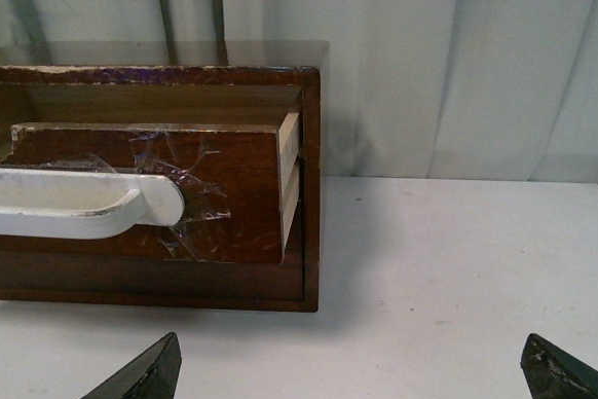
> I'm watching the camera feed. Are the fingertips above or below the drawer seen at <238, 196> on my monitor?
below
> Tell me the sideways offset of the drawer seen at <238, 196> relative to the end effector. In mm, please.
46 left
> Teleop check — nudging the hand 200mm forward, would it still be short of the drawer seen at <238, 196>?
no
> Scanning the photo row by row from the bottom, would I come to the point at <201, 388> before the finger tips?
yes
